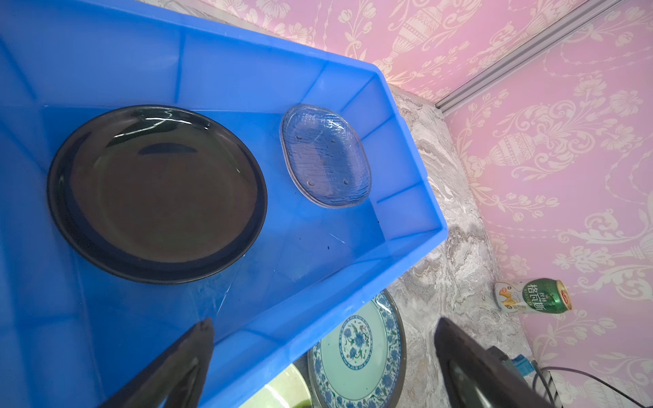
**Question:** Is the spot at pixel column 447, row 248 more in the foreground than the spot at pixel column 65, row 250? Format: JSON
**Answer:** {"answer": false}

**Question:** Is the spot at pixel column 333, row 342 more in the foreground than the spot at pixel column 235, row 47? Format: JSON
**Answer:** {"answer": false}

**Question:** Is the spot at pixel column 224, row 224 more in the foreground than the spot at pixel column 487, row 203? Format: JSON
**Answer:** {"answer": true}

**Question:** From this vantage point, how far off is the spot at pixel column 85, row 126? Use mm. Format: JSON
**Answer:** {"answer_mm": 167}

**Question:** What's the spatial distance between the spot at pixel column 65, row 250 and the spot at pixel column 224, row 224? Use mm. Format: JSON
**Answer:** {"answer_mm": 103}

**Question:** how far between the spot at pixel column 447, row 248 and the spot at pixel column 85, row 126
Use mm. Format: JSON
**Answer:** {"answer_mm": 550}

